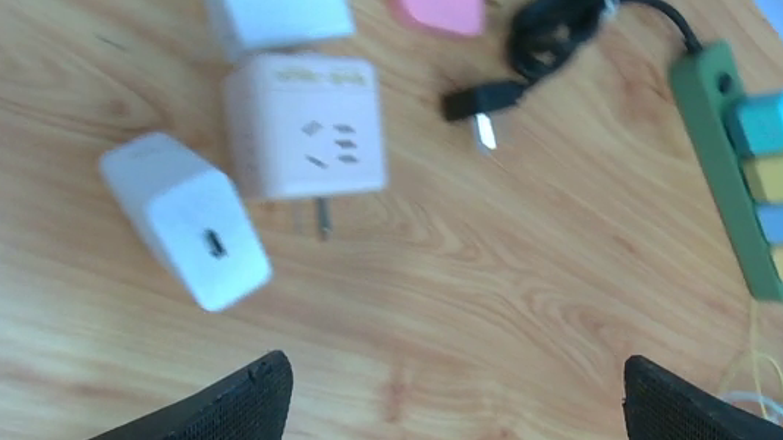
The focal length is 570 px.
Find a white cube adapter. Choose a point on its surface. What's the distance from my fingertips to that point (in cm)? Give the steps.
Where the fingertips would meet: at (455, 373), depth ≈ 14.9 cm
White cube adapter: at (181, 203), depth ≈ 20.2 cm
Ahead = object depth - fingertip depth = 20.2 - 14.9 = 5.3 cm
Right of the fingertips ≈ -9.8 cm
Down from the fingertips ≈ -5.3 cm
Distance = sqrt(ahead^2 + right^2 + down^2) = sqrt(5.3^2 + (-9.8)^2 + (-5.3)^2) = 12.3 cm
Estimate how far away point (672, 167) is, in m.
0.461
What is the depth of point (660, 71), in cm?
44.0
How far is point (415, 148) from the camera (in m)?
0.328
